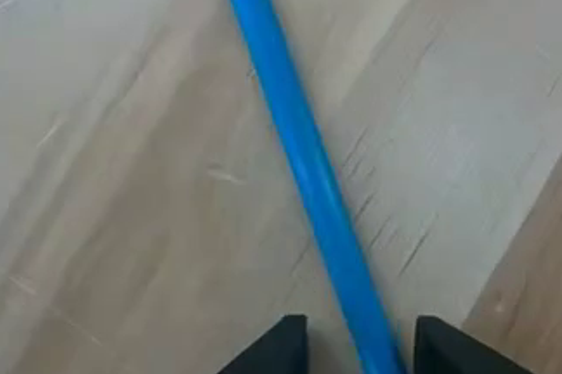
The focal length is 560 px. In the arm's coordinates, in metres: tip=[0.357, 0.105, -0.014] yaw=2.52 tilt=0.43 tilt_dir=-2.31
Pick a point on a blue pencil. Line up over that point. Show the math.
Blue pencil: pixel (323, 227)
Going straight down, the gripper lands at: (369, 344)
Error right in the image ≈ -0.009 m
Error up in the image ≈ 0.022 m
Image right, in the arm's axes = (cos(yaw), sin(yaw)) = (cos(2.52), sin(2.52)) = (-0.813, 0.582)
Image up, in the arm's axes = (-sin(yaw), cos(yaw)) = (-0.582, -0.813)
Move = error right · image right + error up · image up = -0.009 · (-0.813, 0.582) + 0.022 · (-0.582, -0.813) = (-0.005, -0.023) m
New position = tip + move = (0.357, 0.105) + (-0.005, -0.023) = (0.352, 0.082) m
Length of the move = √((-0.005)² + (-0.023)²) = 0.024 m
Lined up before the move (within 0.02 m)? 0.024 ≥ 0.02, so no
